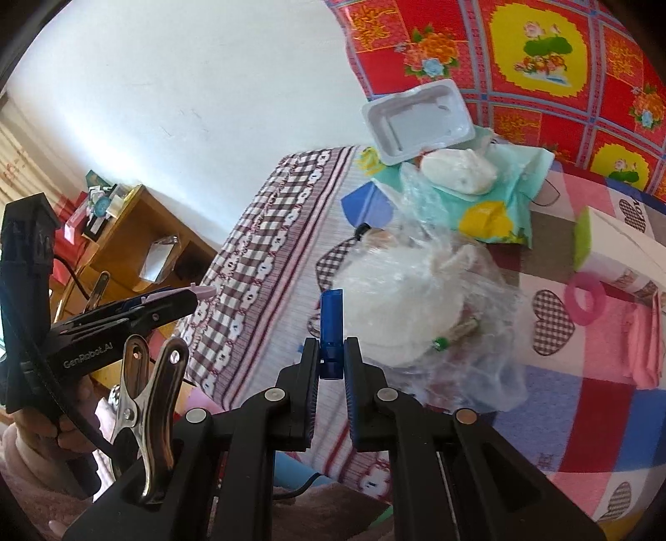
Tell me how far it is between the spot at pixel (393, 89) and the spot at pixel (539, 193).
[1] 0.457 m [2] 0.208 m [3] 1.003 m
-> [2] 0.208 m
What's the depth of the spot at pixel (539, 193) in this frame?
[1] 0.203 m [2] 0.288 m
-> [1] 0.203 m
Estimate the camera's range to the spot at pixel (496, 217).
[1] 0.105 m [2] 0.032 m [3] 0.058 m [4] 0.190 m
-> [4] 0.190 m
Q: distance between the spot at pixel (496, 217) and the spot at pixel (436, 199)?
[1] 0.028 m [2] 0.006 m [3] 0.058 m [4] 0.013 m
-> [3] 0.058 m
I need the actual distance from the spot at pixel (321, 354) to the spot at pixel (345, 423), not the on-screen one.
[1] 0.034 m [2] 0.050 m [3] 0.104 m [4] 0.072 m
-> [3] 0.104 m
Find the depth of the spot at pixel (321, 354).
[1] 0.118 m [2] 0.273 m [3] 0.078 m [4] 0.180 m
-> [1] 0.118 m
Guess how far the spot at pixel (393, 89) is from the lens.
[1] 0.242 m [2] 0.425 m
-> [1] 0.242 m
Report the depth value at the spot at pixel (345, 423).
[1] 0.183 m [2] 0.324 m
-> [1] 0.183 m
